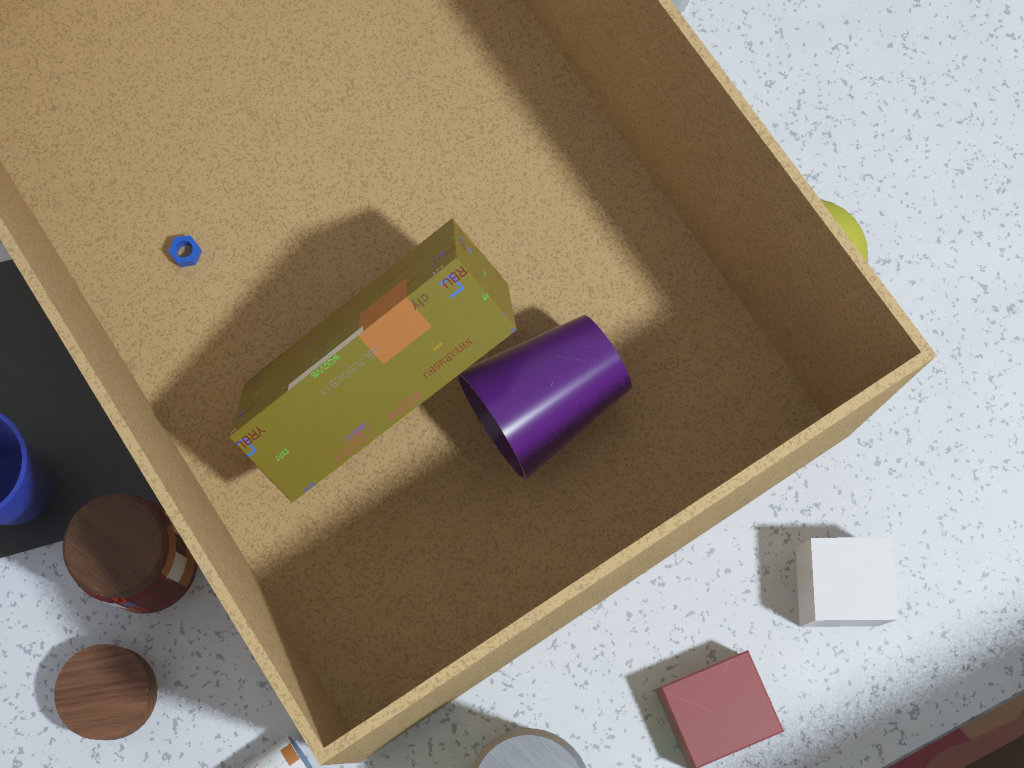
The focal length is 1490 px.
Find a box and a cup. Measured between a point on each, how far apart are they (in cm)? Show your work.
Box: pixel (373, 361), depth ~ 91.4 cm
Cup: pixel (545, 391), depth ~ 95.8 cm
Offset in the image plane ~ 10.8 cm
Depth offset = 95.8 - 91.4 = 4.4 cm
Straight-line distance = sqrt(offset in the image plane**2 + depth offset**2) = sqrt(10.8**2 + 4.4**2) = 11.7 cm
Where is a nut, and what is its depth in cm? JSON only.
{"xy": [181, 243], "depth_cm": 105.9}
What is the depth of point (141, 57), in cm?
110.0
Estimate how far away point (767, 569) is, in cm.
101.4
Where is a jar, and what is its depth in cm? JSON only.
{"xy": [128, 554], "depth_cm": 91.8}
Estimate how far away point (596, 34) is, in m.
1.007
